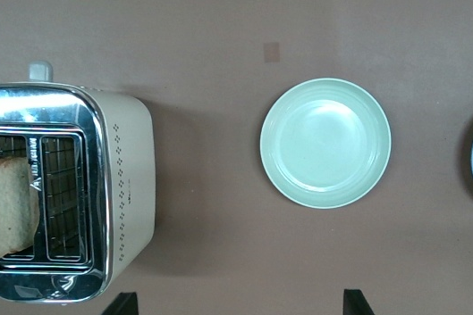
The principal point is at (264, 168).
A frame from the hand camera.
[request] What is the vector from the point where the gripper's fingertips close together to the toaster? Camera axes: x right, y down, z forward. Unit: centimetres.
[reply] (-18.2, -9.4, 20.3)
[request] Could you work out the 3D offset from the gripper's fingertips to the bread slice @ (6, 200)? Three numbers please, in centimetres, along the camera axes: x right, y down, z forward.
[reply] (-26.2, -2.8, 19.8)
